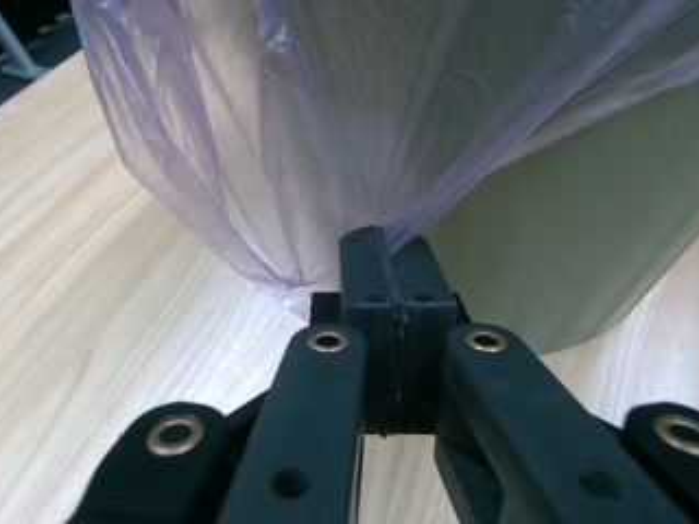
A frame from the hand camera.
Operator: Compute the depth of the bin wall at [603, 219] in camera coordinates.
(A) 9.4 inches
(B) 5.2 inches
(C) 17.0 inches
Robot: (B) 5.2 inches
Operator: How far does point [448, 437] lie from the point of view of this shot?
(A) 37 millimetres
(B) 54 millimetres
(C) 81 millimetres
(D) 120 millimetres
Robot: (C) 81 millimetres
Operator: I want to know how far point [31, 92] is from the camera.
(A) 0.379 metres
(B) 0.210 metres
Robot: (A) 0.379 metres
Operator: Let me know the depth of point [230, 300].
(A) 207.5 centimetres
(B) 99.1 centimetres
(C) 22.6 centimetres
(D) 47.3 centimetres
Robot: (C) 22.6 centimetres
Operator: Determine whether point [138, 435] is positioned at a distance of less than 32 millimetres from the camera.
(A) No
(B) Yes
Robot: (A) No
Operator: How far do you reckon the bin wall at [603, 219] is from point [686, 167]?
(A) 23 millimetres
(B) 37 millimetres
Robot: (A) 23 millimetres
